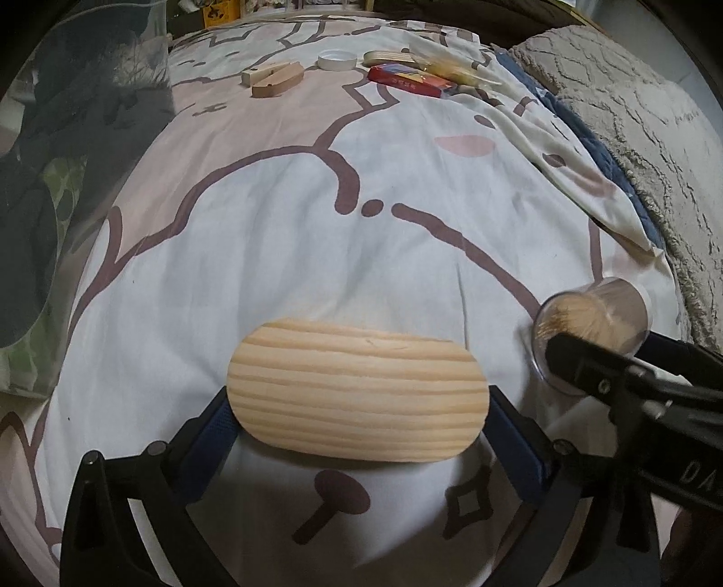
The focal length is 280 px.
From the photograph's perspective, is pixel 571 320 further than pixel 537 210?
No

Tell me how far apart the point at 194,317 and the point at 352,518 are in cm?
10.6

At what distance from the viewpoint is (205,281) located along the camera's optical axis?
4.55 inches

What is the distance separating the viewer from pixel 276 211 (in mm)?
133

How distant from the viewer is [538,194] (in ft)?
0.505

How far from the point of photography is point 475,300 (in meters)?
0.122

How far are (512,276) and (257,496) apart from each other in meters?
0.157

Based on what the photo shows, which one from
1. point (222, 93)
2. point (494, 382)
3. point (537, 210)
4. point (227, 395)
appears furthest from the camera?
point (222, 93)

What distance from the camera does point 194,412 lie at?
9.3 cm

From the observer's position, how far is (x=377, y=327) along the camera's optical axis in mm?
113

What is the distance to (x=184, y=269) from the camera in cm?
11.7

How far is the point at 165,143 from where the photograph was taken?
165 mm

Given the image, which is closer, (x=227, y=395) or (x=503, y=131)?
(x=227, y=395)

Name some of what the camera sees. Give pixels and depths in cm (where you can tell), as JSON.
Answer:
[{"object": "patterned bedsheet", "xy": [316, 226], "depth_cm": 13.1}, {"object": "oval pale wooden block", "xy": [357, 402], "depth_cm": 8.4}, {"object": "jar", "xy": [592, 316], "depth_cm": 9.6}, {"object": "white lid", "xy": [337, 60]}, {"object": "grey fluffy blanket", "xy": [633, 113]}, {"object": "red box", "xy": [407, 81], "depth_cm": 22.2}]

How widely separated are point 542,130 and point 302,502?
33.6 cm

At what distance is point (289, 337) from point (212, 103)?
275 millimetres

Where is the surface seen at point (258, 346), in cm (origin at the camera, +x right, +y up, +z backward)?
(-3.3, -1.2, -8.7)

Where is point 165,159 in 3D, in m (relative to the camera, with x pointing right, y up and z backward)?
(-0.151, 0.118, -0.154)
